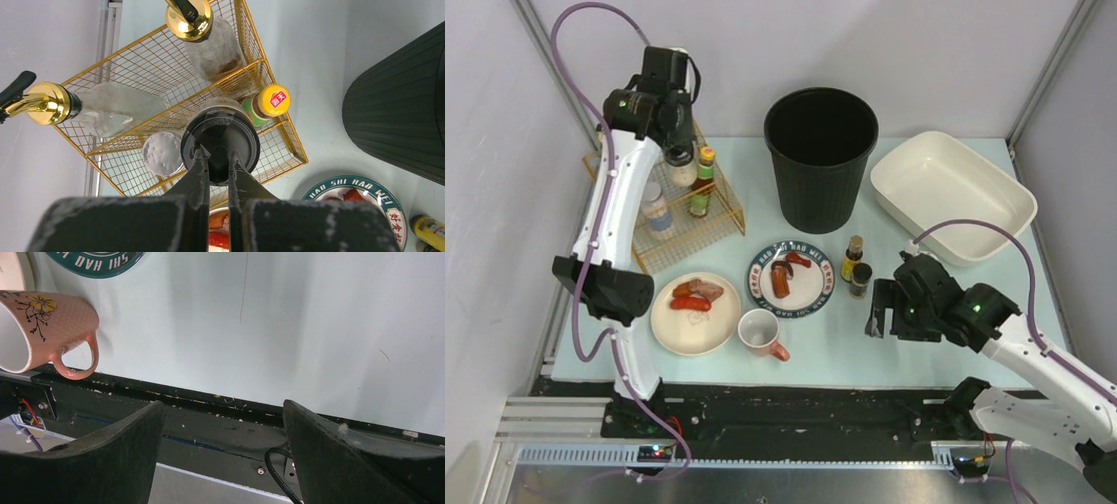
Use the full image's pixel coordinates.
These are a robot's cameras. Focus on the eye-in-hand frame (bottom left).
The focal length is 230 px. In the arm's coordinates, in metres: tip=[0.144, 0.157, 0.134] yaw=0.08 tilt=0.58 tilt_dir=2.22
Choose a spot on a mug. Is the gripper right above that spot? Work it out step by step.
Mug: at (48, 325)
Spot straight below the gripper: (260, 354)
Offset right in the image ~ -0.206 m
Offset up in the image ~ 0.034 m
Image right, in the arm's axes = (cos(yaw), sin(yaw)) = (cos(0.08), sin(0.08)) = (0.997, 0.080)
Image up, in the arm's axes = (-sin(yaw), cos(yaw)) = (-0.080, 0.997)
Move = offset right * image right + offset up * image up = -0.206 * (0.997, 0.080) + 0.034 * (-0.080, 0.997) = (-0.208, 0.017) m
Target = tip + move = (0.144, 0.157) + (-0.208, 0.017) = (-0.064, 0.174) m
Distance to move = sqrt((-0.208)**2 + 0.017**2) = 0.209 m
Lined up (within 0.02 m)? 0.209 >= 0.02, so no
